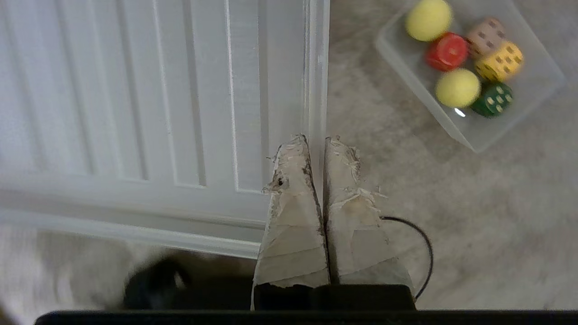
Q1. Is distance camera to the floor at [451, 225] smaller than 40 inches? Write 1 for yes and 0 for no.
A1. 1

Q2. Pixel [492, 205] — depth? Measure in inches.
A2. roughly 23.0 inches

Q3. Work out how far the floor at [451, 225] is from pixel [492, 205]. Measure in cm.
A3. roughly 8.9 centimetres

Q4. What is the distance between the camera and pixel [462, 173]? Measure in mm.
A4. roughly 571 millimetres

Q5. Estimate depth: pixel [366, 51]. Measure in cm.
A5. roughly 51.8 centimetres

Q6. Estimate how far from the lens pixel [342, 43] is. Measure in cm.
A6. roughly 51.5 centimetres

